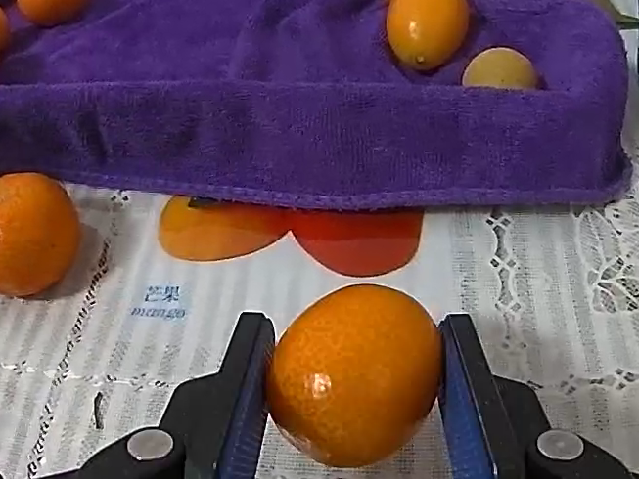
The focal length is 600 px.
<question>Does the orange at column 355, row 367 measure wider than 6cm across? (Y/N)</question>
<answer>N.</answer>
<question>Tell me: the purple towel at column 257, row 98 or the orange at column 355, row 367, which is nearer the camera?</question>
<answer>orange</answer>
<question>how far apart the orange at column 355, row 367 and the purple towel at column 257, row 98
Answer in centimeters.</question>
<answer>9.6</answer>
